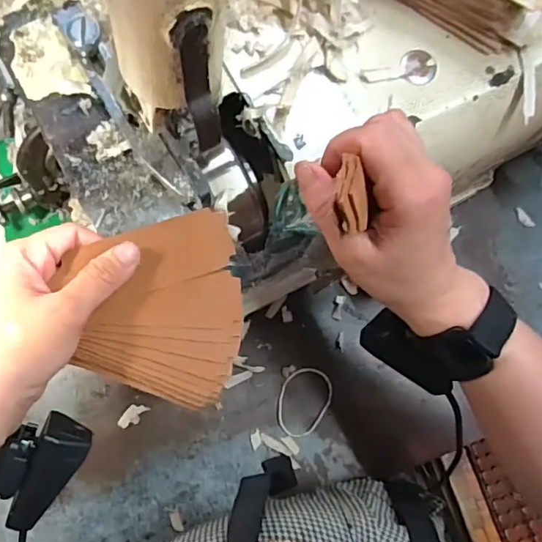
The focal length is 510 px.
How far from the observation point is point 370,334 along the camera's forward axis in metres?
0.37

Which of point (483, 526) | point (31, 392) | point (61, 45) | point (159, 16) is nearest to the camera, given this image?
point (159, 16)

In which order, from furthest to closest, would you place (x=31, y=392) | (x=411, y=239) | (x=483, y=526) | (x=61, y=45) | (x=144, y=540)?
1. (x=483, y=526)
2. (x=144, y=540)
3. (x=61, y=45)
4. (x=411, y=239)
5. (x=31, y=392)

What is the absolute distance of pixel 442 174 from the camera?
0.975 ft

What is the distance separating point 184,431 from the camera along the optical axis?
0.42 m

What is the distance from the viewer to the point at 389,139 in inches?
11.47

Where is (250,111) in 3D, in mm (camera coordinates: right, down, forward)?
(-16, -99, 352)

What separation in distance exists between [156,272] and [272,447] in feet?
0.70

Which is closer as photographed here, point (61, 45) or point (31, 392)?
point (31, 392)

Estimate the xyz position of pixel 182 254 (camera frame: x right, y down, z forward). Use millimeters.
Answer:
(-53, -8, 304)

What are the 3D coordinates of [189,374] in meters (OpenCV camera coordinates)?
(-0.046, 0.059, 0.280)

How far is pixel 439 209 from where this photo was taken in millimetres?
297

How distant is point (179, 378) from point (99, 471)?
19.1 cm

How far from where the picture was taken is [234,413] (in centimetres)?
43.6

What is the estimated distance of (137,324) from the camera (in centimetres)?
28.0

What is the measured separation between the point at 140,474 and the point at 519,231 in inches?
16.04

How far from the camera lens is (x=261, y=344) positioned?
0.46 m

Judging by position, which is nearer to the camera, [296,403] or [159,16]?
[159,16]

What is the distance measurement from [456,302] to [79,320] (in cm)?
21.7

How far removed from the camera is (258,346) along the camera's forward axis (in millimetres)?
457

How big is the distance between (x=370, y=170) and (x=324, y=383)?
222 mm

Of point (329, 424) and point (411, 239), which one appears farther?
point (329, 424)
